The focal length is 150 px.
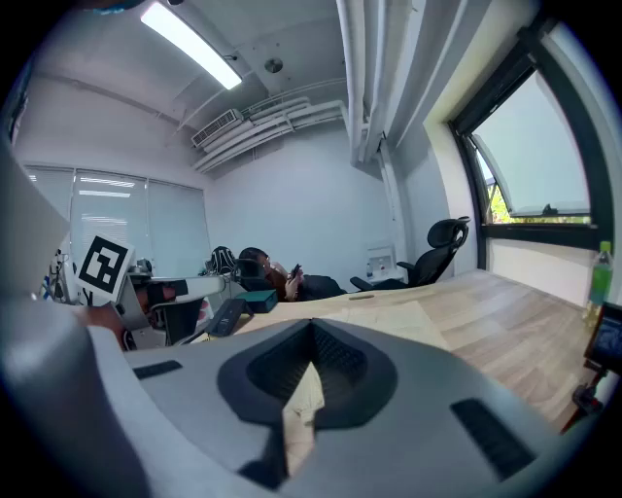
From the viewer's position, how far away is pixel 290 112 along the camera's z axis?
1.592 metres

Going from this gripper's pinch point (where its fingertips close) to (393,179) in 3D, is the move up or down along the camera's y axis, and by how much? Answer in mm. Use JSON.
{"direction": "up", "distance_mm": 798}

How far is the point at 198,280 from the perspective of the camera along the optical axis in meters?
0.160

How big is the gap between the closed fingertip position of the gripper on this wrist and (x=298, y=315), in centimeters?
53.6

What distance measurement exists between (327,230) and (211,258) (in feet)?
5.754

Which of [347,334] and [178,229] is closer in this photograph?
[347,334]

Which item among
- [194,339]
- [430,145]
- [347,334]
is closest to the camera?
[347,334]

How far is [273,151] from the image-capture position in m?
2.238

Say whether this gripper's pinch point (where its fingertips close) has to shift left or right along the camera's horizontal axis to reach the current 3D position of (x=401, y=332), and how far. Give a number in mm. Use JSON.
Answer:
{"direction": "right", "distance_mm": 268}

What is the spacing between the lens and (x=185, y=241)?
2.010 meters

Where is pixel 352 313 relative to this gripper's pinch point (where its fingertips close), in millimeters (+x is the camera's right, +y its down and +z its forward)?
(164, 203, 410)

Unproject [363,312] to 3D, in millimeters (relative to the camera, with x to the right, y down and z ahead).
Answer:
(200, 250, 507)

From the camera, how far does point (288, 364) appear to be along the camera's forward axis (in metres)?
0.077

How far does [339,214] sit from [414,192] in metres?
1.006

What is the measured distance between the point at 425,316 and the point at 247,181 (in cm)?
288.7

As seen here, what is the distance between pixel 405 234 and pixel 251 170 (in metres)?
2.634

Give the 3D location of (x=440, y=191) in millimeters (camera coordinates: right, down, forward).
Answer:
(993, -425, 862)

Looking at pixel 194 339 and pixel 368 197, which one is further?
pixel 368 197

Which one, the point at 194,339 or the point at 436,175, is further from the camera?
the point at 436,175

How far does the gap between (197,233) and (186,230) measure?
0.813ft

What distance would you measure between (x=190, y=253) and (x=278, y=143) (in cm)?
242.6

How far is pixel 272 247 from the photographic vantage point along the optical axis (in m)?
2.315

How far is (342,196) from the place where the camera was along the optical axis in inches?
79.08

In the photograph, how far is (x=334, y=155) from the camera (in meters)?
1.994

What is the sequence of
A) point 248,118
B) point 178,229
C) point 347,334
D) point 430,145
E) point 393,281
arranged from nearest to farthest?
point 347,334, point 430,145, point 393,281, point 248,118, point 178,229

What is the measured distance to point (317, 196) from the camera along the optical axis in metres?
2.098

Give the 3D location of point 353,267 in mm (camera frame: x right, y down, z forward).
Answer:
(600, 305, 2021)
